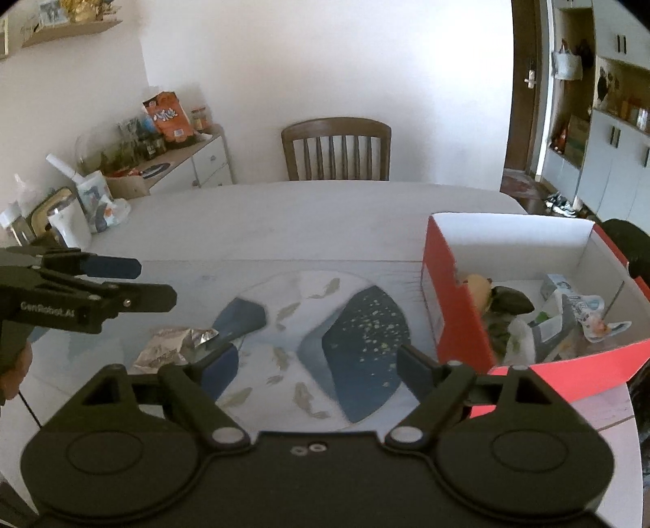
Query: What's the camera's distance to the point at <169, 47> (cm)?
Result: 93.5 cm or so.
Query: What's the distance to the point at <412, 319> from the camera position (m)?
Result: The depth is 0.353 m.
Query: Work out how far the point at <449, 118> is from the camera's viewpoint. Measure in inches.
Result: Close to 41.7 in.
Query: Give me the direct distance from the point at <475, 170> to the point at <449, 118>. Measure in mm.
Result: 274 mm or so.
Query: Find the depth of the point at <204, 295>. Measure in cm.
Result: 41.8 cm, roughly.
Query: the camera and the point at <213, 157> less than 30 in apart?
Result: No.
